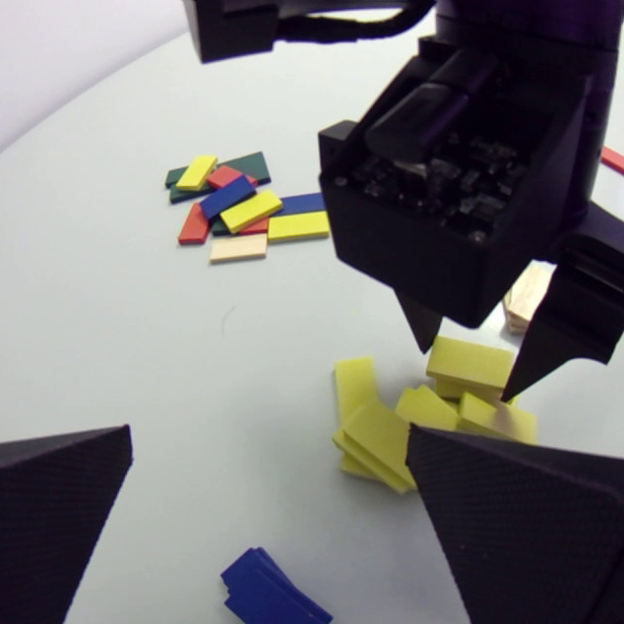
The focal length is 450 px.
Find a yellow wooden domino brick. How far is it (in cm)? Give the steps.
Pixel: (261, 205)
Edges: (225, 224), (275, 197)
Size in pixels = sqrt((275 - 225)**2 + (224 - 197)**2) = 57 px
Actual size ~ 4.2 cm
Depth = focal length * actual size / size in pixels = 450 * 4.2 / 57 = 33.2 cm
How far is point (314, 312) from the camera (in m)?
0.27
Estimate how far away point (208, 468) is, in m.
0.23
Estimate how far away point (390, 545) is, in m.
0.18
